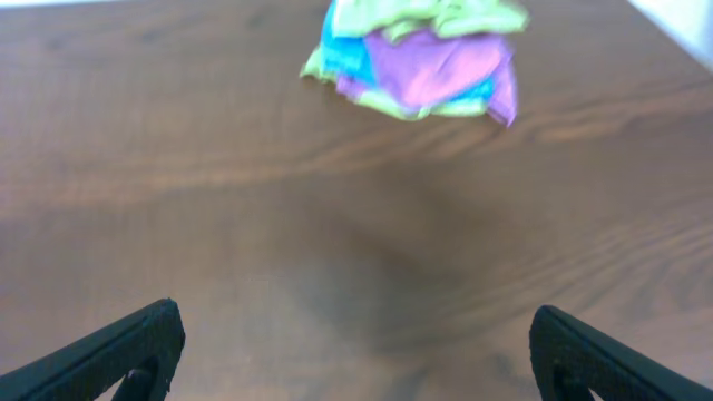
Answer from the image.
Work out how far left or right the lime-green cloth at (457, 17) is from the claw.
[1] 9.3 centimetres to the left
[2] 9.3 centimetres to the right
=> 2
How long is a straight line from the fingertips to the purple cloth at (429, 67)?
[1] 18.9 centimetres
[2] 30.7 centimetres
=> 2
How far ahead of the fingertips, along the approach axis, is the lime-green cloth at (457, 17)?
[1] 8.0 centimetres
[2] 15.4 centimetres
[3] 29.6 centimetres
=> 3
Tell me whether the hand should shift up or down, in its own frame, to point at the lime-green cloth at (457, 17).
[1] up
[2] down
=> 1
